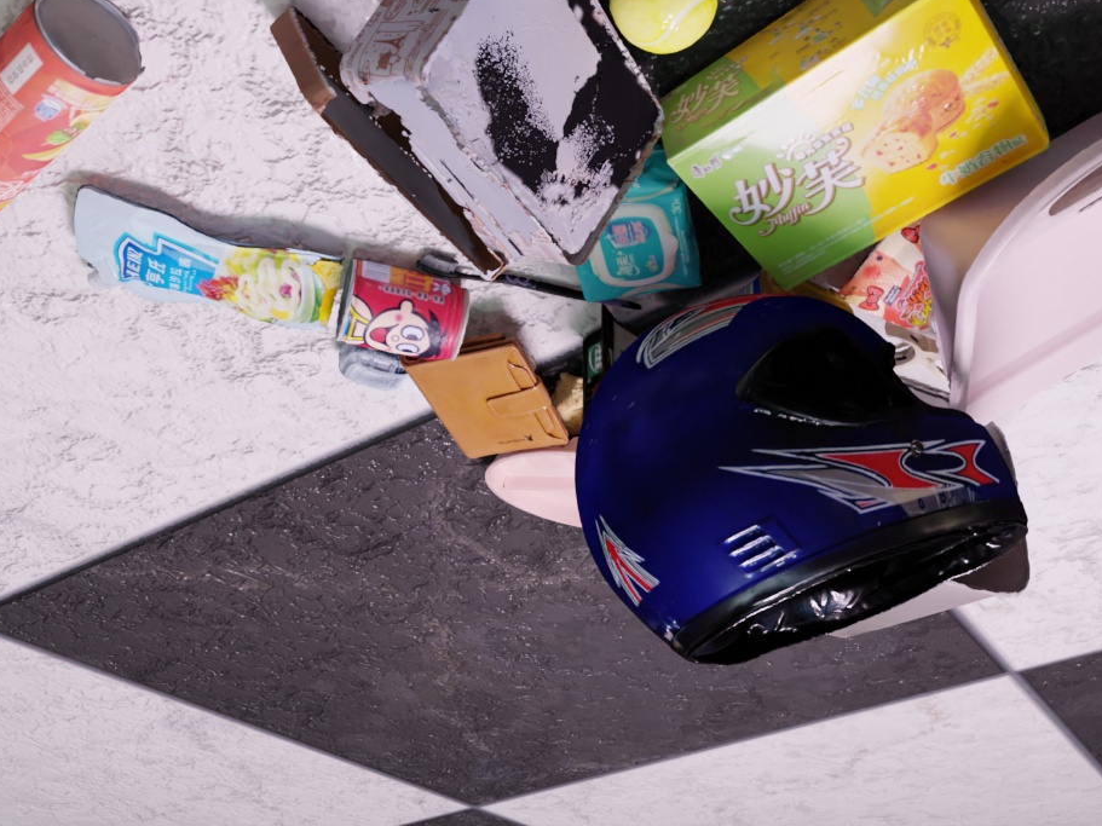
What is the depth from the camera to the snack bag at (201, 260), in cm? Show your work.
Opposite edges: (72, 226), (336, 304)
Actual span across the view ≈ 21.1 cm
Span in pixels = √((336 − 72)² + (304 − 226)²) = 275 px
Focal length ≈ 1110 px
Depth = focal length × actual span ÷ span in pixels = 1110 × 21.1 ÷ 275 = 85.2 cm
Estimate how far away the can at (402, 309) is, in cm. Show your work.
Opposite edges: (340, 298), (466, 326)
Actual span across the view ≈ 10.2 cm
Span in pixels = √((466 − 340)² + (326 − 298)²) = 129 px
Depth = focal length × actual span ÷ span in pixels = 1110 × 10.2 ÷ 129 = 87.8 cm
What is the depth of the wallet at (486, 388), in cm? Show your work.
Opposite edges: (402, 360), (569, 440)
Actual span across the view ≈ 16.0 cm
Span in pixels = √((569 − 402)² + (440 − 360)²) = 185 px
Depth = focal length × actual span ÷ span in pixels = 1110 × 16.0 ÷ 185 = 96.0 cm
